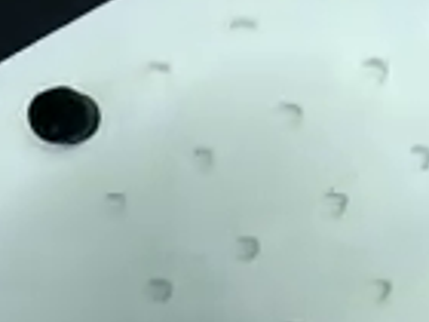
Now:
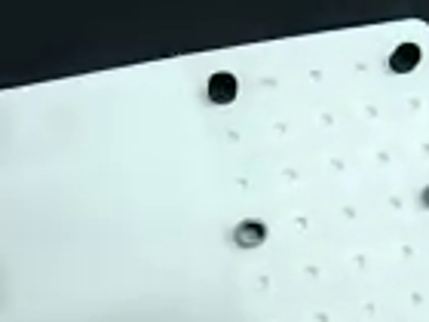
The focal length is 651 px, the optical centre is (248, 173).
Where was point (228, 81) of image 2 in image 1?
[68, 102]
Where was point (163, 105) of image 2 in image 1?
out of view
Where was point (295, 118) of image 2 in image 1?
[228, 127]
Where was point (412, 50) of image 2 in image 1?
out of view
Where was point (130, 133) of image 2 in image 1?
out of view
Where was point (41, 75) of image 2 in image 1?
out of view
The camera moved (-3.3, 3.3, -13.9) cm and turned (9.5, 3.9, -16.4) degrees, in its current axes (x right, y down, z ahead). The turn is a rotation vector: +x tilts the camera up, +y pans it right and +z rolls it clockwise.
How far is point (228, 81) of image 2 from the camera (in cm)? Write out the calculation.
In image 1: (68, 102)
Lens distortion: too large to triangulate
Depth ≈ 26.5 cm
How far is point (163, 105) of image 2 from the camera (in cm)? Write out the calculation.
In image 1: out of view, so can't triangulate
Depth ≈ 26.9 cm
